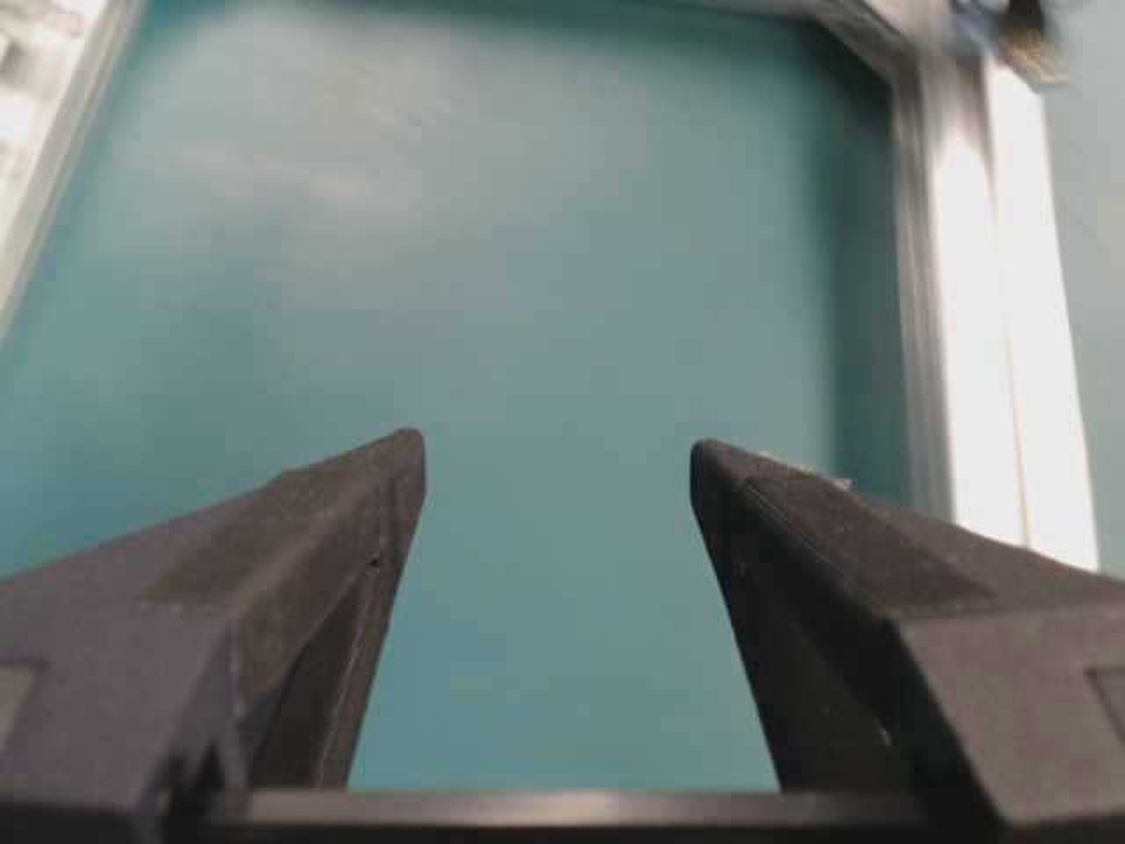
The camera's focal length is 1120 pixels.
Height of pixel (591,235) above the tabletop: 0mm
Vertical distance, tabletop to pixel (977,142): 23mm
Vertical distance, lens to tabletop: 256mm
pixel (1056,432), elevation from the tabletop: 23mm
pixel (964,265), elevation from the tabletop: 19mm
